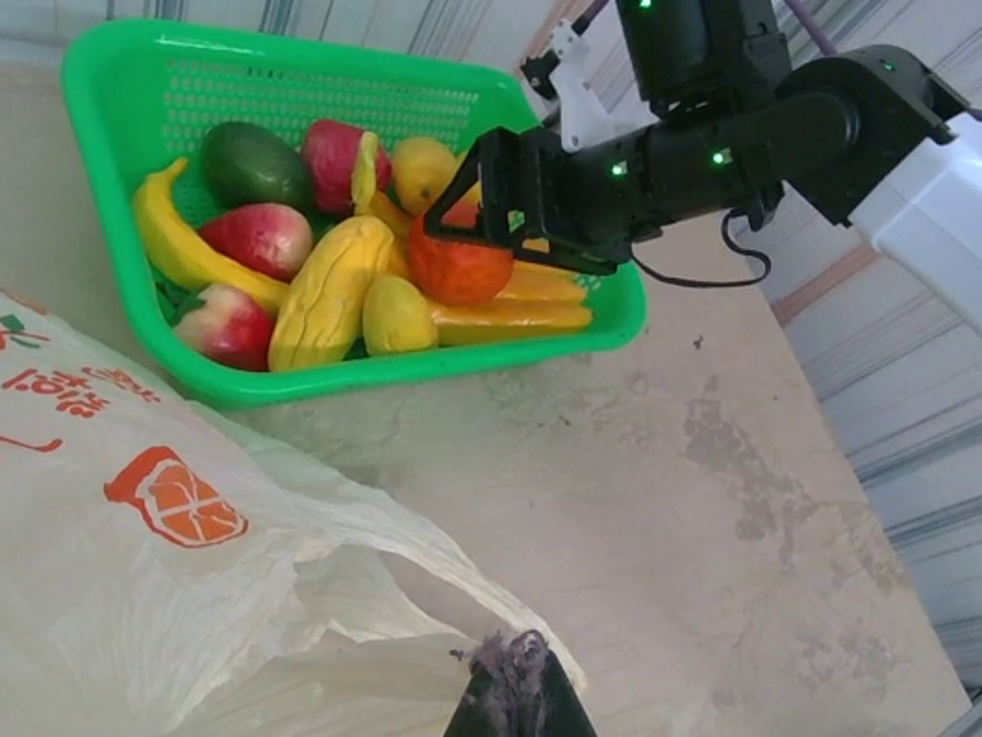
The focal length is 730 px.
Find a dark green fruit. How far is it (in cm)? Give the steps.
Location: (247, 163)
Edges: (200, 162), (307, 167)
Size in pixels = √((307 - 200)² + (167 - 162)²) = 107 px
Real size ≈ 7.2 cm
Distance = focal length × real size / size in pixels = 730 × 7.2 / 107 = 49.1 cm
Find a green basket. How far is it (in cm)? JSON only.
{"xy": [149, 84], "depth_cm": 45.8}
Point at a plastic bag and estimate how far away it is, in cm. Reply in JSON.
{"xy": [186, 682], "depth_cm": 20.3}
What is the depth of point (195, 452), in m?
0.28
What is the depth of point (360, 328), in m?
0.46
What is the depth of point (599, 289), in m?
0.58
